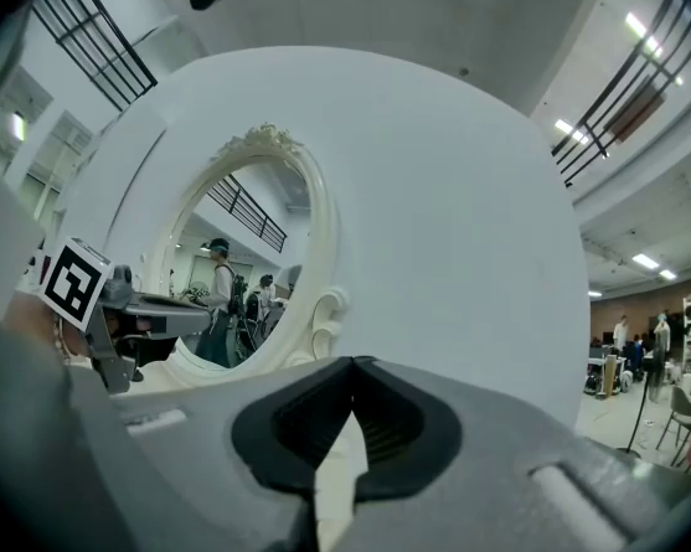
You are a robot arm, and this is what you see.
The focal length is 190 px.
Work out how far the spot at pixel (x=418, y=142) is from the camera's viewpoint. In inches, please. 16.3 in
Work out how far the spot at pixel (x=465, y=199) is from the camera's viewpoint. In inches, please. 14.9 in
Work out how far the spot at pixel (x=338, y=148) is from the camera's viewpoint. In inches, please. 16.5 in
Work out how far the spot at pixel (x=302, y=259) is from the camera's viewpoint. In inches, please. 15.2 in
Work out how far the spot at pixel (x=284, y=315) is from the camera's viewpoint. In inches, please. 13.2 in
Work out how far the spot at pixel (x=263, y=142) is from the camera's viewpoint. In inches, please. 16.6 in
